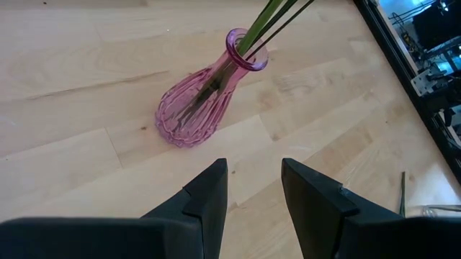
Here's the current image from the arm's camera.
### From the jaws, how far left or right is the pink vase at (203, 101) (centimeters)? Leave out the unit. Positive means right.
-3.7

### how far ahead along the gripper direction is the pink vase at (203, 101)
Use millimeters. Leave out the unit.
112

